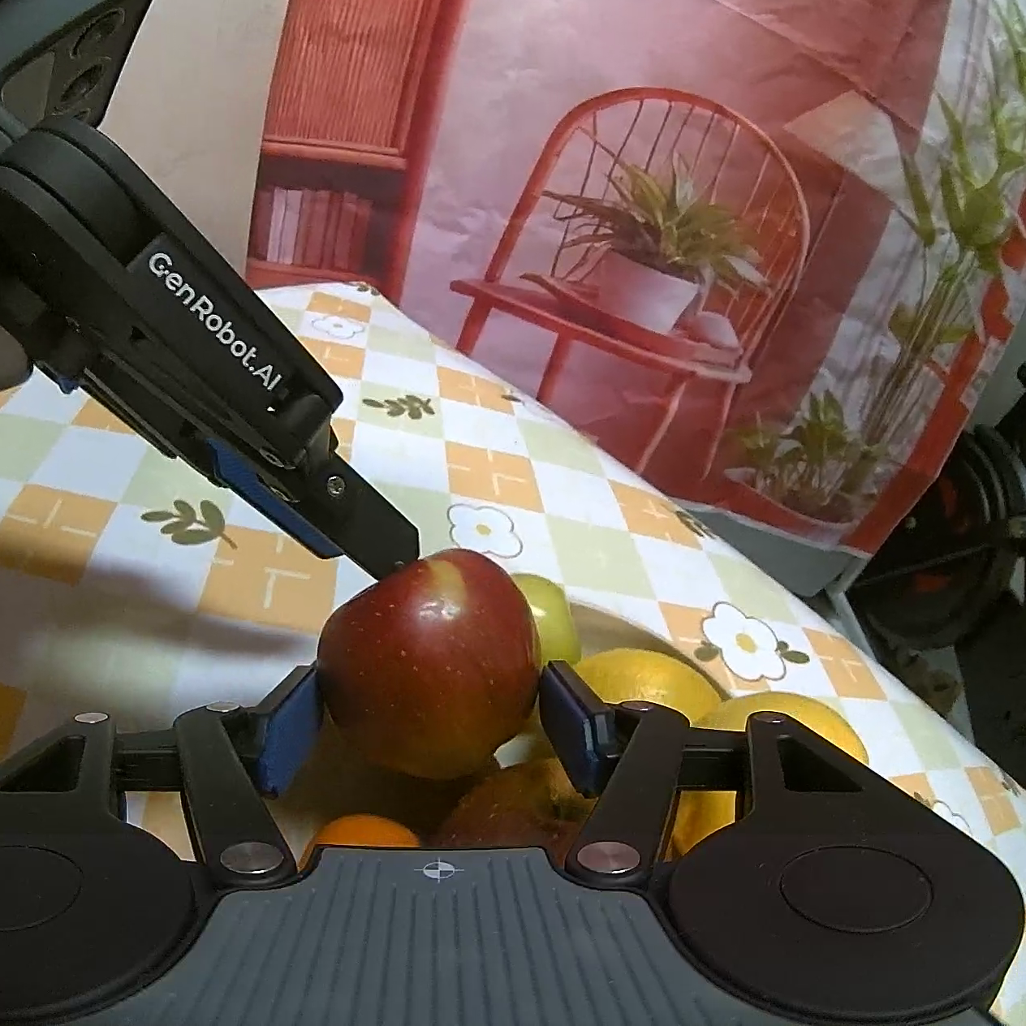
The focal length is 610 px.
**If fog creeps into the image from the bottom edge, which of the red apple or the orange seen at <363, 832> is swallowed first?
[a] the orange [b] the red apple**
a

**If objects were handed over in order from the top of the image to the bottom, which of the orange seen at <363, 832> or the red apple would be handed over first?
[a] the red apple [b] the orange**
a

